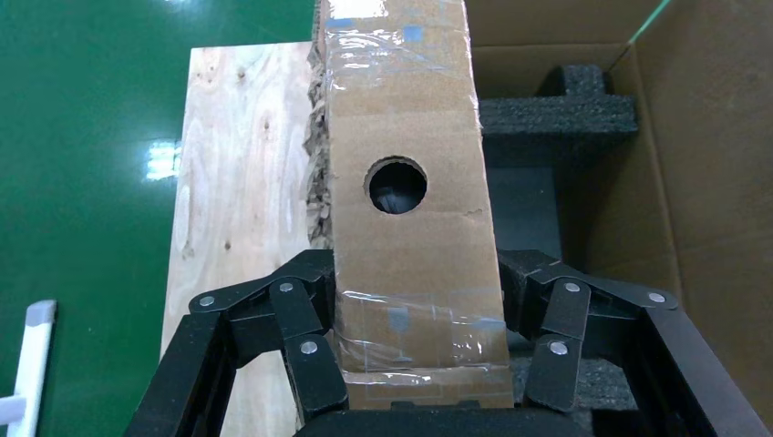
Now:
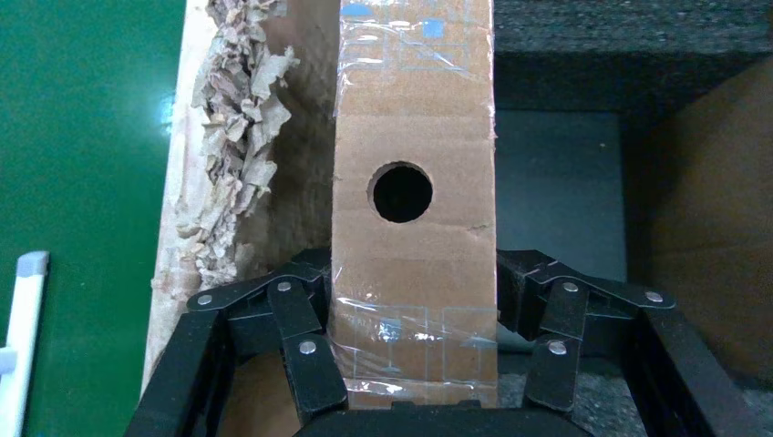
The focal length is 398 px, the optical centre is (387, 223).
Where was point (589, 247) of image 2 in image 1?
hidden
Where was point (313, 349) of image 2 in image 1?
on the gripper
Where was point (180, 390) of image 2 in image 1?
on the gripper
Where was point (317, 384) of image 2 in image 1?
on the gripper
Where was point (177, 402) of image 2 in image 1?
on the gripper
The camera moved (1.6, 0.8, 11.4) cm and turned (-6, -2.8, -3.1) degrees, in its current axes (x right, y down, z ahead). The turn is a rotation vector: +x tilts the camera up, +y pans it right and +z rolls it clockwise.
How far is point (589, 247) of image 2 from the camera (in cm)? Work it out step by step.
In image 1: hidden, so can't triangulate
Depth by eye ≈ 31.2 cm
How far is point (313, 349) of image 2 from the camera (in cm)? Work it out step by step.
In image 1: it moves with the camera, so can't triangulate
Depth by eye ≈ 9.1 cm
